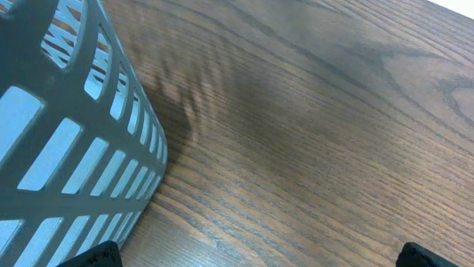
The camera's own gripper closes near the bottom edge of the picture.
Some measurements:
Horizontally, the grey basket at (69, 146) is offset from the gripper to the left.
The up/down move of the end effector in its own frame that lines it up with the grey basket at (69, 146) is 3 cm up.
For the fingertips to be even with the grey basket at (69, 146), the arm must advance 2 cm.
